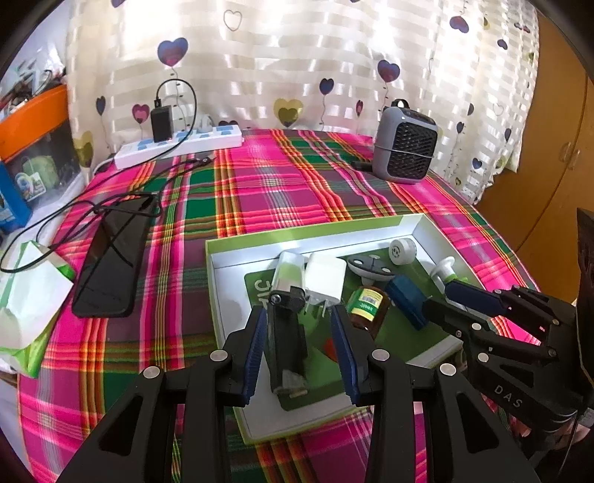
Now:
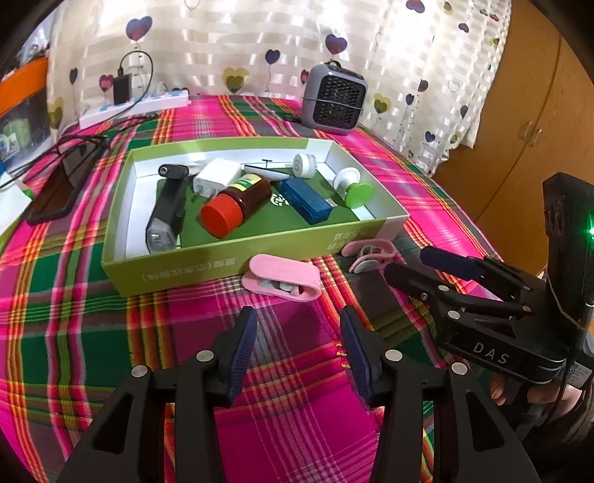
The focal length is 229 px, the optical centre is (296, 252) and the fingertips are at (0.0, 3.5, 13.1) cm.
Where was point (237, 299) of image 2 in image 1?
[366, 423]
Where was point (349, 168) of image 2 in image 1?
[448, 258]
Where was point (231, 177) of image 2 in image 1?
[342, 286]
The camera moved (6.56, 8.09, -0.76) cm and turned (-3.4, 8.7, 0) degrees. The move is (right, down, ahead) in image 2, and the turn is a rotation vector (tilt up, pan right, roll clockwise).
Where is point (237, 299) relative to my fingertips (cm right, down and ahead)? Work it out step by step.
Match in image 1: (366, 423)
Lens distortion: too large to triangulate
Depth by eye ≈ 13.9 cm
Right of the camera ≈ -3.7 cm
Down from the camera ≈ 3.0 cm
From the fingertips = (right, down, depth) - fingertips = (-3.7, 3.0, 13.9) - (0.0, 3.5, 13.1) = (-3.7, -0.5, 0.8) cm
Between the fingers? maybe
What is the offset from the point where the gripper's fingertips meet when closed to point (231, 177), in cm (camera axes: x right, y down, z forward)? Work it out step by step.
Match in image 1: (342, 286)
Lens distortion: small
With the camera's turn undone = (342, 286) rotated by (3.4, -8.7, 0) degrees = (306, 272)
Shift in y = 272 - 177 = 95 px
Pixels from centre = 272 - 252 = 20 px
Depth = (focal length * move down - pixels from centre * move ahead) / shift = (229 * 8.09 - 20 * (-0.76)) / 95 = (1852.61 - (-15.2)) / 95 = 1867.81 / 95 = 19.7 cm
Right of the camera ≈ -5.9 cm
Down from the camera ≈ -6.9 cm
From the fingertips = (right, down, depth) - fingertips = (-5.9, -6.9, 19.7) - (0.0, 3.5, 13.1) = (-5.9, -10.4, 6.6) cm
Between the fingers? no
